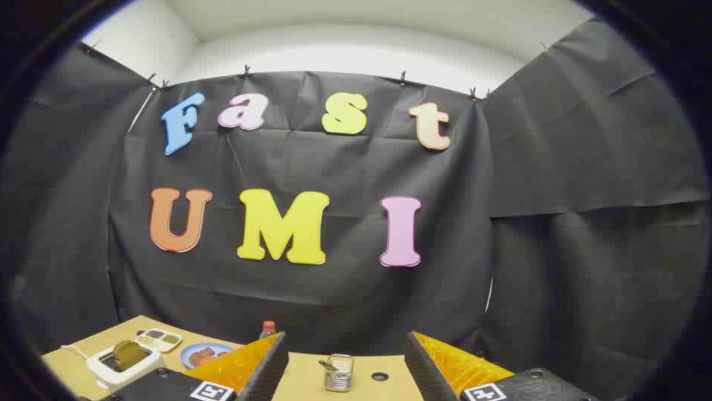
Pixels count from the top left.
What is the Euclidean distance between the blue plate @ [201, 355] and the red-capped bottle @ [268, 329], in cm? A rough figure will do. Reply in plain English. As the crow flies, the blue plate @ [201, 355] to the red-capped bottle @ [268, 329] is 32cm.
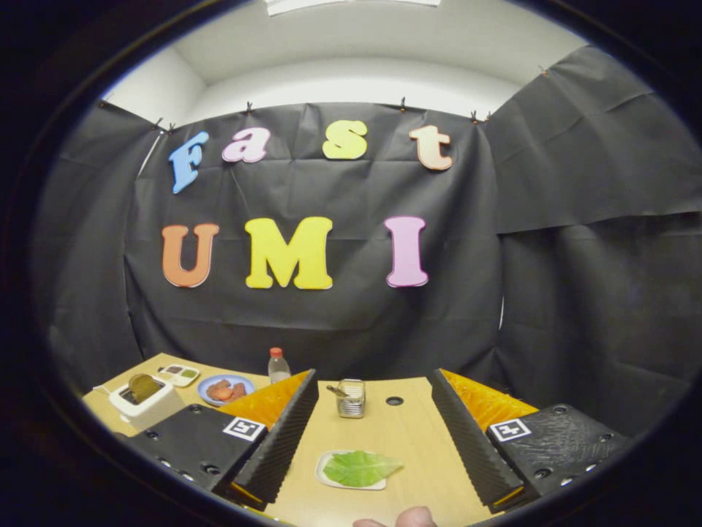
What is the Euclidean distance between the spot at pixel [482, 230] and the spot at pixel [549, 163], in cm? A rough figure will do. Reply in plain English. As the crow flies, the spot at pixel [482, 230] to the spot at pixel [549, 163] is 44cm.
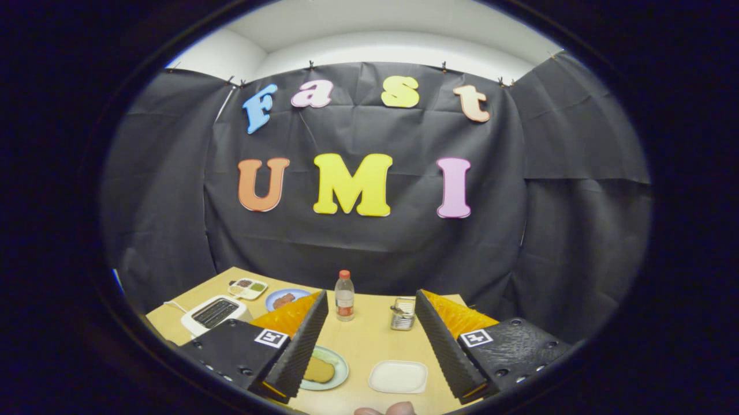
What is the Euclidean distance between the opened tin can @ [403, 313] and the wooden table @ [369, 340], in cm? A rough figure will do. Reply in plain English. As the crow flies, the opened tin can @ [403, 313] to the wooden table @ [369, 340] is 15cm.
